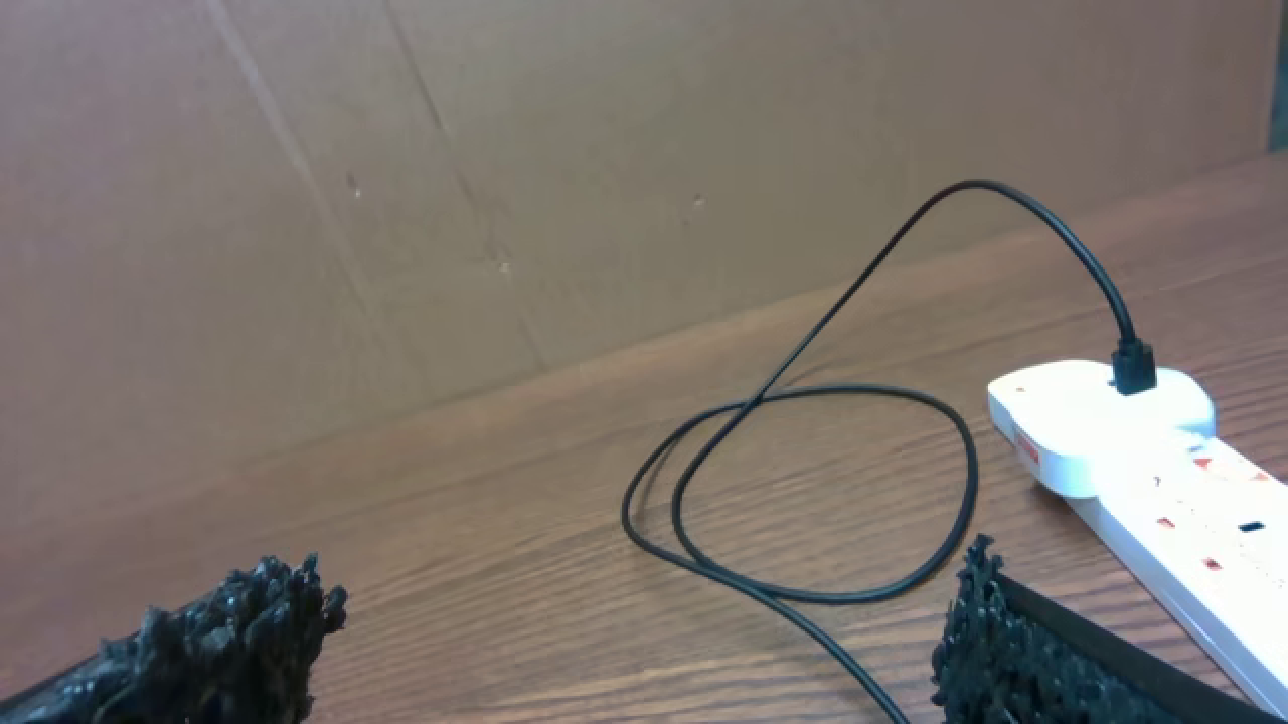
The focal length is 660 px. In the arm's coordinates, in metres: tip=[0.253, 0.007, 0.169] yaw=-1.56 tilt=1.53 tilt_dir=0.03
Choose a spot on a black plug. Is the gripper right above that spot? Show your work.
Black plug: at (1134, 358)
Spot straight below the gripper: below the picture
Error right in the picture ≈ 0.178 m
Error up in the picture ≈ 0.172 m
Picture right, in the arm's axes = (cos(yaw), sin(yaw)) = (cos(-1.56), sin(-1.56)) = (0.011, -1.000)
Picture up, in the arm's axes = (-sin(yaw), cos(yaw)) = (1.000, 0.011)
Move = error right × picture right + error up × picture up = 0.178 × (0.011, -1.000) + 0.172 × (1.000, 0.011) = (0.174, -0.176) m
Goal = tip + move = (0.253, 0.007) + (0.174, -0.176) = (0.427, -0.169) m
Length of the move = √(0.174² + (-0.176)²) = 0.247 m
Lined up (within 0.02 m)? 0.247 ≥ 0.02, so no
